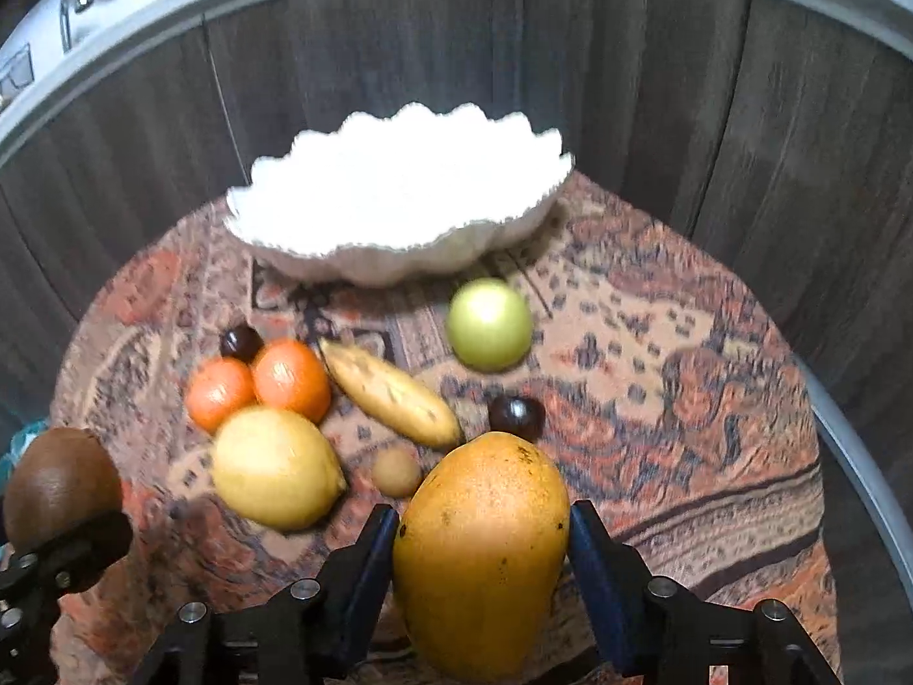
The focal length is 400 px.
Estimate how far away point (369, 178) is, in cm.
34.9
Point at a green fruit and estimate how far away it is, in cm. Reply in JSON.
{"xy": [488, 316], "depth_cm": 20.3}
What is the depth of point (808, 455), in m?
0.190
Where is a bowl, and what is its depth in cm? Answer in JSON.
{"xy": [376, 201], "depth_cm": 33.5}
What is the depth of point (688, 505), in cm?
17.6
